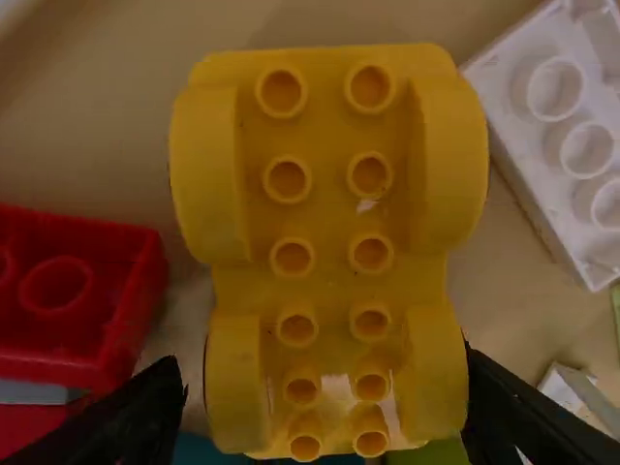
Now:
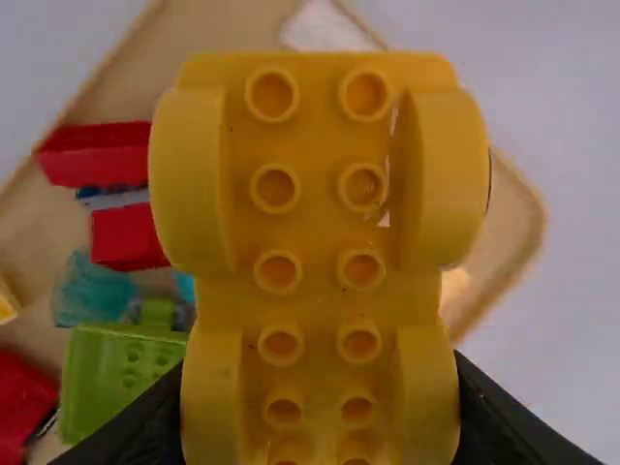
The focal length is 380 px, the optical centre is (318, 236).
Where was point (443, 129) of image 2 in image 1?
moved
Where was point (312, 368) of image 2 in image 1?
moved
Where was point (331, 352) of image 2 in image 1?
moved
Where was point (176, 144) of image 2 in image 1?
moved
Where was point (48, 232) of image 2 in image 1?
out of view
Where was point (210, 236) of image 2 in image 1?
moved
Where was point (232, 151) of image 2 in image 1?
moved
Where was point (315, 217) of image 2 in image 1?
moved
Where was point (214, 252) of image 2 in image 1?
moved
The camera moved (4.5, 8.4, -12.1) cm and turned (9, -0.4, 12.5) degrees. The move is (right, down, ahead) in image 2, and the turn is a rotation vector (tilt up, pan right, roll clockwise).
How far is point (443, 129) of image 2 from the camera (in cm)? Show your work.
Match in image 1: it moved, so can't triangulate
Depth by eye ≈ 6.5 cm
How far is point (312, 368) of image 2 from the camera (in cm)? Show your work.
Match in image 1: it moved, so can't triangulate
Depth by eye ≈ 7.8 cm
